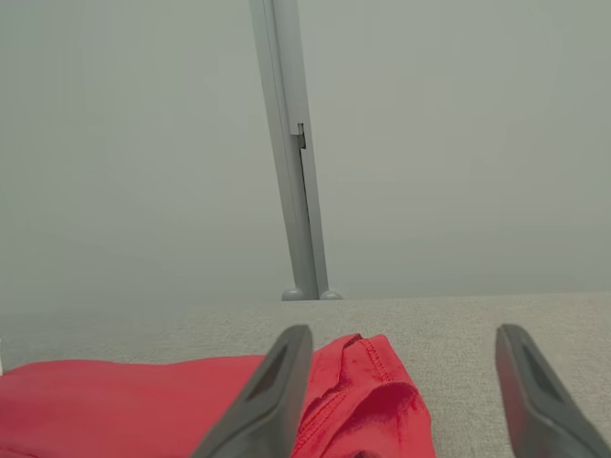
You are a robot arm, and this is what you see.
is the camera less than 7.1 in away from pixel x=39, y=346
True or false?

false

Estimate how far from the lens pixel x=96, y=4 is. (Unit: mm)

693 mm

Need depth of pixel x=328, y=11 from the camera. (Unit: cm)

62.3 cm

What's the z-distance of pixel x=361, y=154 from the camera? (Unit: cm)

66.7 cm

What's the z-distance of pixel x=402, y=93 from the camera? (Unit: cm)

62.9 cm

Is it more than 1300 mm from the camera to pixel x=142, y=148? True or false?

false

